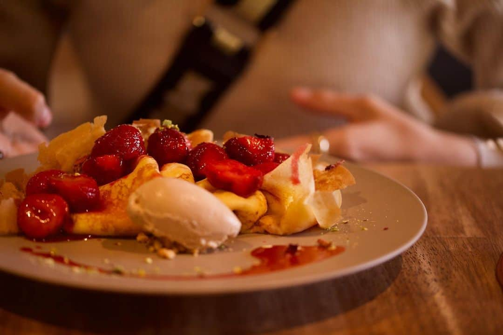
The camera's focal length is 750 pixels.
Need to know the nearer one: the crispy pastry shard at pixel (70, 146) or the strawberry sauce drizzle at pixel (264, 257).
the strawberry sauce drizzle
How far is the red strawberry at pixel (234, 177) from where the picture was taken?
44.8cm
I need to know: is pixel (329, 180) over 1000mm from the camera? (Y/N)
N
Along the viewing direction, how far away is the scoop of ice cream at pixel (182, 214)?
40.8cm
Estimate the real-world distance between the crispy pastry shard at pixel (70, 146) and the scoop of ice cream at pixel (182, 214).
12.2cm
